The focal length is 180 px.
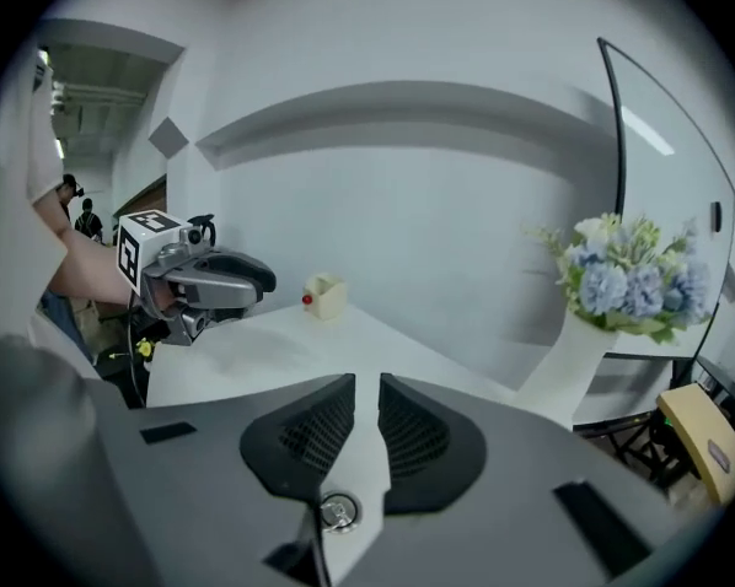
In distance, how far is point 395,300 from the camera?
77.4 cm

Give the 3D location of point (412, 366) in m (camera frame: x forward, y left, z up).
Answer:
(0.401, -0.101, -0.167)

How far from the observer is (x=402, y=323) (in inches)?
31.59

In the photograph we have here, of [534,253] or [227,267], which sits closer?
[227,267]

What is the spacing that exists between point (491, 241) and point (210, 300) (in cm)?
75.8

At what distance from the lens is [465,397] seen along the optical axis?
7.6cm

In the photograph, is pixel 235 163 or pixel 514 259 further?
pixel 235 163

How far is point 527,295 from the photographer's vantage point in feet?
1.946

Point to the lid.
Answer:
(338,510)

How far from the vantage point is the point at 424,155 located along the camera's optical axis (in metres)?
0.543

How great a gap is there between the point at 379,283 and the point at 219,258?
2.035ft

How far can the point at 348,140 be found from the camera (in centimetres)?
59.5

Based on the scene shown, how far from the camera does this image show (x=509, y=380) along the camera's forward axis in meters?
0.737

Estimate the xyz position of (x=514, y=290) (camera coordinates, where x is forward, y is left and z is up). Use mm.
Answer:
(607, -569, 8)

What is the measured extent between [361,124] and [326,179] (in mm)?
262

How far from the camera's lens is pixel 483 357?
2.439 feet

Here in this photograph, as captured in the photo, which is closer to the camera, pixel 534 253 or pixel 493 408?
pixel 493 408

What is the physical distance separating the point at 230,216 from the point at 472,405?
130.8 cm
